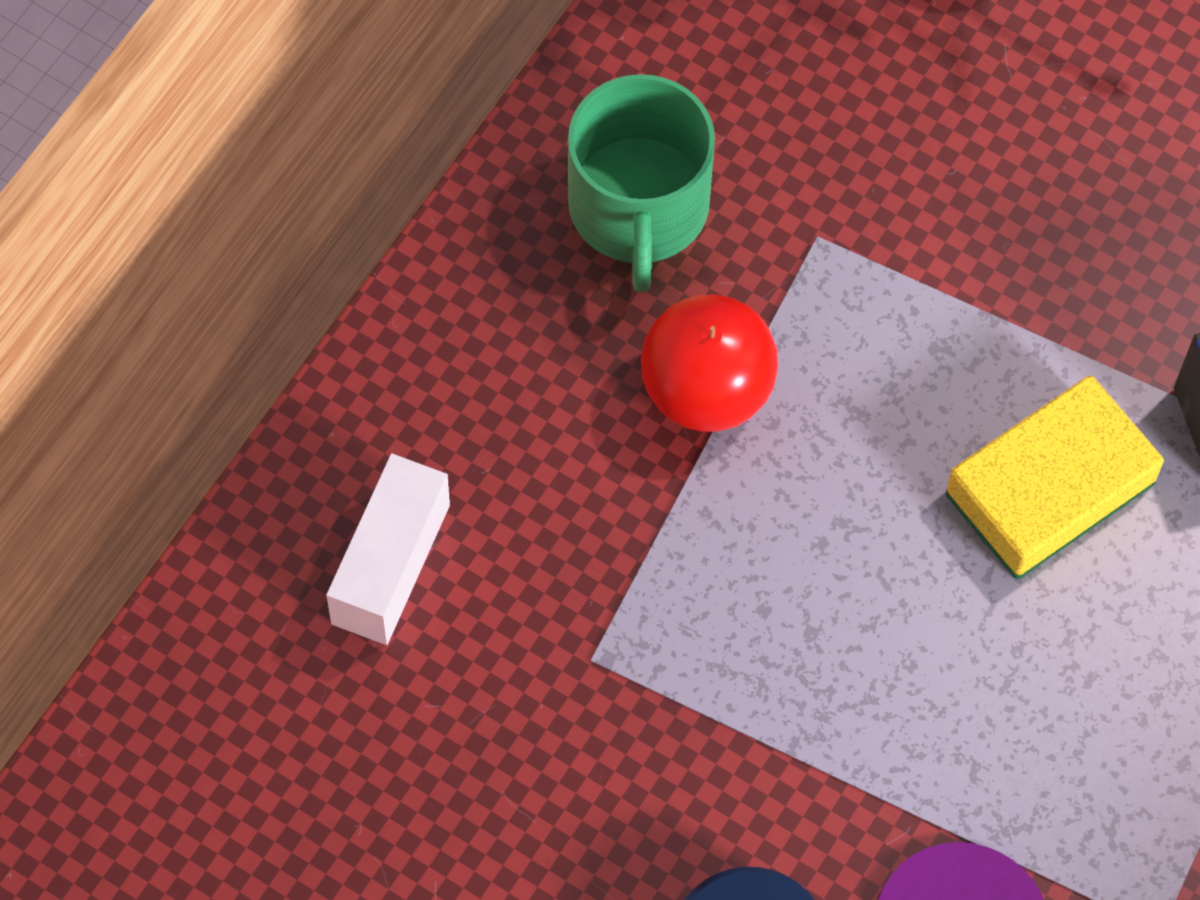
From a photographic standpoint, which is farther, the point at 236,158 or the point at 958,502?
the point at 236,158

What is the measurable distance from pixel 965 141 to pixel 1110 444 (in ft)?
0.746

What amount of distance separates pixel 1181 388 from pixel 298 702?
1.759 ft

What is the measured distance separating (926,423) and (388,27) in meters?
0.521

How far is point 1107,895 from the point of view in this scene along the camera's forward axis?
190.1 centimetres

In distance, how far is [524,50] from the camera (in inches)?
102.94

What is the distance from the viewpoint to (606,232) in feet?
6.651

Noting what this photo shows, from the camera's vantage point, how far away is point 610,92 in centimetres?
202.1

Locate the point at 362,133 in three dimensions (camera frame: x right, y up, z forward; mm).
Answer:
(-162, 216, 2382)

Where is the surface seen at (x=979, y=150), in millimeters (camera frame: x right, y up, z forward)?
(227, 179, 2085)

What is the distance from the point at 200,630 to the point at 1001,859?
0.463m

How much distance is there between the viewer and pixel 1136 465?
1965mm

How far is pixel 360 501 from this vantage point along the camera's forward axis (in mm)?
1990

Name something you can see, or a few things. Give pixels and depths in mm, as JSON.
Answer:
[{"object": "mug", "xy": [640, 170], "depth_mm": 2073}, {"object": "sponge", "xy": [1053, 477], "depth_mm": 1961}]

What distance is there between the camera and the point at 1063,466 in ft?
6.443

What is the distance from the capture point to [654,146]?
2.079 m

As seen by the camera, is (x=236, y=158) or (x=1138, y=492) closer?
(x=1138, y=492)

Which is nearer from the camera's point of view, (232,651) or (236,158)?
(232,651)
